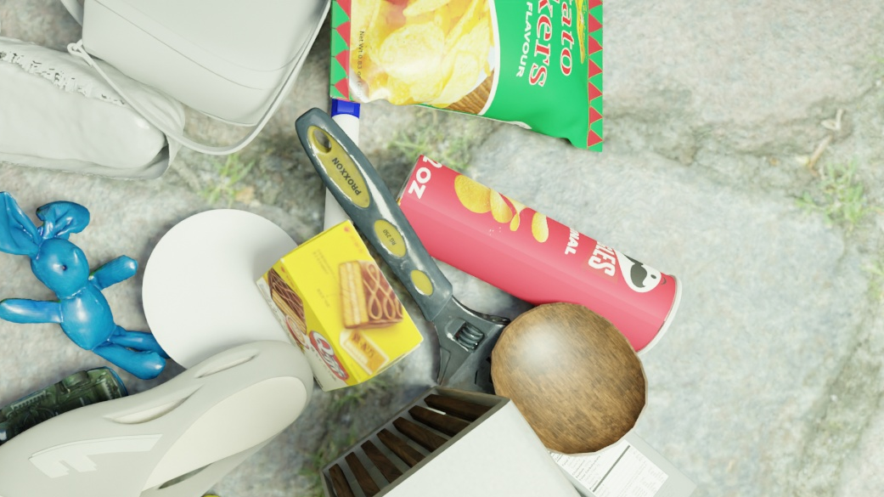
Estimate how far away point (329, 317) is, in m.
0.548
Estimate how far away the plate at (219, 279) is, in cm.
60.5
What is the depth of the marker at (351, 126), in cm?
62.2
